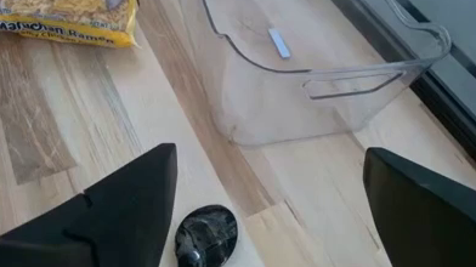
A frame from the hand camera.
sideways and vertical correction to aim the gripper at the black spoon at x=203, y=237?
Just 32 millimeters left and 124 millimeters down.
Along the gripper's forward direction, how far do the fingertips have left to the black spoon at x=203, y=237?
116 millimeters from the fingertips.
